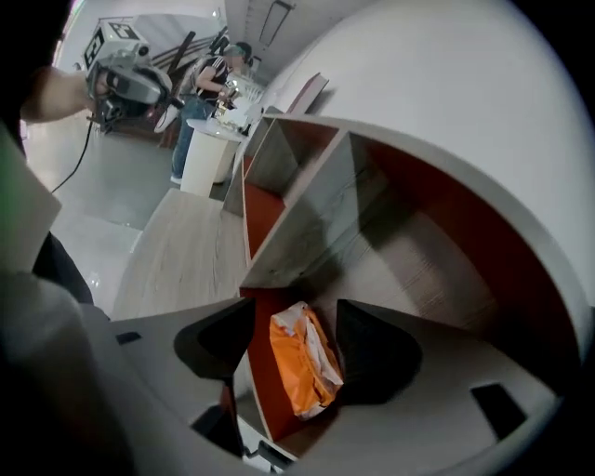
Measured from the camera, the closer of the surface at (x=411, y=155) and the surface at (x=328, y=178) is the surface at (x=411, y=155).
Of the surface at (x=253, y=125) and the surface at (x=178, y=272), the lower depth value goes to the surface at (x=178, y=272).
Measured from the camera, the surface at (x=196, y=175) is 104.3 cm away.
The nearer to the camera, of the surface at (x=304, y=211) and the surface at (x=165, y=254), is the surface at (x=304, y=211).
